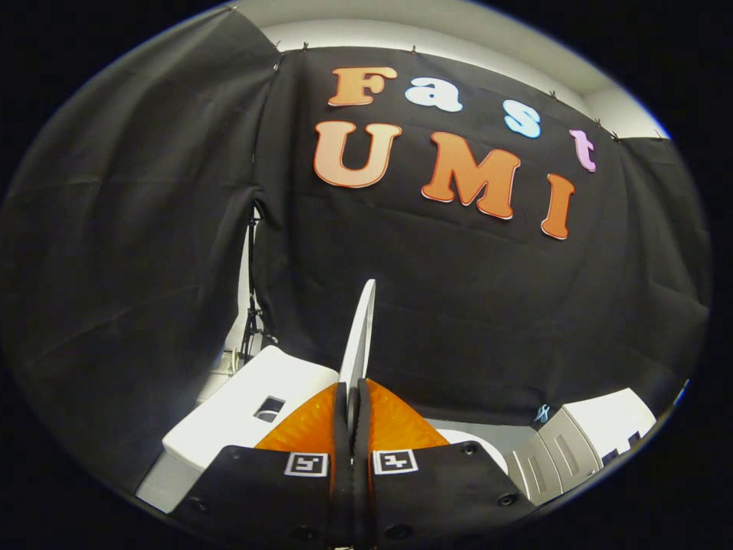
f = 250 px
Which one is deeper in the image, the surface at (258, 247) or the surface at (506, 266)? The surface at (258, 247)
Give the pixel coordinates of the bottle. Bottle not found
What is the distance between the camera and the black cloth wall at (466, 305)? 106.7 cm
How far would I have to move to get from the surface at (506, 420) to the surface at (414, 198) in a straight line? 175.0 cm
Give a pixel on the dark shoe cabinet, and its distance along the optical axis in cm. Not in this picture
